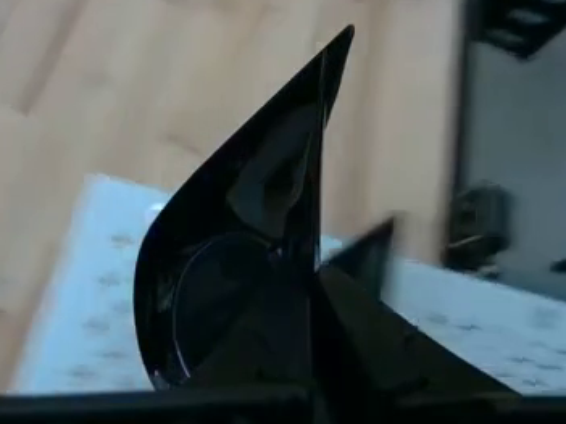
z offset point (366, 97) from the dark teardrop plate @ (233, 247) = 32 cm.
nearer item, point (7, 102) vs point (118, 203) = Point (118, 203).
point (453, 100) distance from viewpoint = 47 cm.
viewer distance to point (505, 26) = 73 cm.
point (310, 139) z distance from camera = 12 cm.
